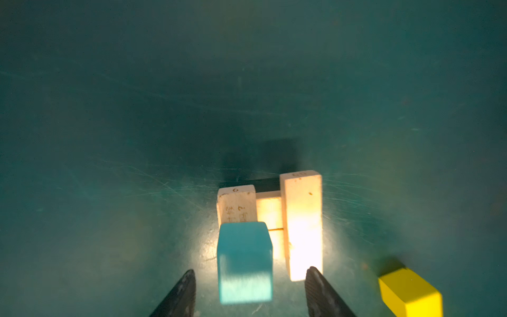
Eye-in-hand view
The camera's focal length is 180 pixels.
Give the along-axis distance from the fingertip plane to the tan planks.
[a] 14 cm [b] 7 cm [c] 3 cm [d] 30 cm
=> [c] 3 cm
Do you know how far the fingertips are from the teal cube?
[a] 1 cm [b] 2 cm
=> [a] 1 cm
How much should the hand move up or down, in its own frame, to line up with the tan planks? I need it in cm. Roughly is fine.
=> up 1 cm
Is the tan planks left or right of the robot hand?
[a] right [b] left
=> [a] right
